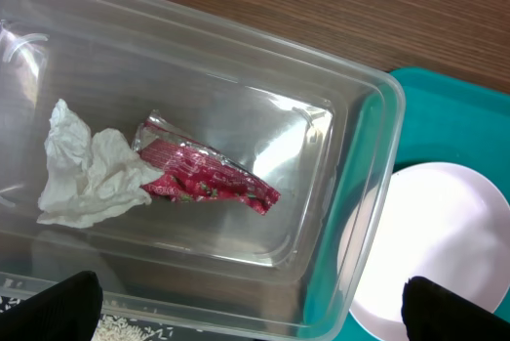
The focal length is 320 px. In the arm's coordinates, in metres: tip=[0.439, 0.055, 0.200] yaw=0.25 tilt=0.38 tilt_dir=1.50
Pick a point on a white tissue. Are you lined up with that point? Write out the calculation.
White tissue: pixel (99, 172)
Where the gripper would land: (226, 198)
Gap right in the image ~ -0.096 m
Gap up in the image ~ 0.023 m
Image right, in the arm's axes = (cos(yaw), sin(yaw)) = (cos(0.25), sin(0.25)) = (0.969, 0.247)
Image up, in the arm's axes = (-sin(yaw), cos(yaw)) = (-0.247, 0.969)
Move = gap right * image right + gap up * image up = -0.096 * (0.969, 0.247) + 0.023 * (-0.247, 0.969) = (-0.099, -0.001) m
New position = tip + move = (0.439, 0.055) + (-0.099, -0.001) = (0.340, 0.054) m
Distance to move = sqrt((-0.099)**2 + (-0.001)**2) = 0.099 m
Lined up (within 0.02 m)? 0.099 >= 0.02, so no
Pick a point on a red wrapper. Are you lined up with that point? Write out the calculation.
Red wrapper: pixel (204, 177)
Where the gripper would land: (226, 198)
Gap right in the image ~ -0.018 m
Gap up in the image ~ 0.018 m
Image right, in the arm's axes = (cos(yaw), sin(yaw)) = (cos(0.25), sin(0.25)) = (0.969, 0.247)
Image up, in the arm's axes = (-sin(yaw), cos(yaw)) = (-0.247, 0.969)
Move = gap right * image right + gap up * image up = -0.018 * (0.969, 0.247) + 0.018 * (-0.247, 0.969) = (-0.022, 0.013) m
New position = tip + move = (0.439, 0.055) + (-0.022, 0.013) = (0.417, 0.068) m
Distance to move = sqrt((-0.022)**2 + 0.013**2) = 0.026 m
Lined up (within 0.02 m)? 0.026 >= 0.02, so no
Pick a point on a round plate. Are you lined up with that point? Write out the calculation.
Round plate: pixel (446, 239)
Where the gripper would land: (226, 198)
Gap right in the image ~ 0.224 m
Gap up in the image ~ -0.048 m
Image right, in the arm's axes = (cos(yaw), sin(yaw)) = (cos(0.25), sin(0.25)) = (0.969, 0.247)
Image up, in the arm's axes = (-sin(yaw), cos(yaw)) = (-0.247, 0.969)
Move = gap right * image right + gap up * image up = 0.224 * (0.969, 0.247) + (-0.048) * (-0.247, 0.969) = (0.229, 0.009) m
New position = tip + move = (0.439, 0.055) + (0.229, 0.009) = (0.668, 0.064) m
Distance to move = sqrt(0.229**2 + 0.009**2) = 0.229 m
Lined up (within 0.02 m)? 0.229 >= 0.02, so no
